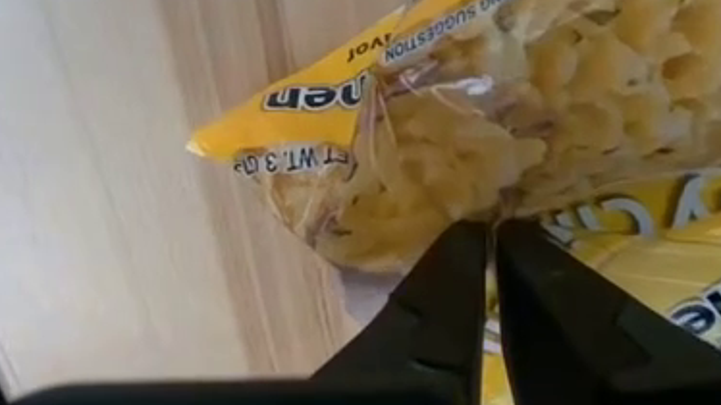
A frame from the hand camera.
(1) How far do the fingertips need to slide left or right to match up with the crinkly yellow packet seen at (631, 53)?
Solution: right: 0.020 m
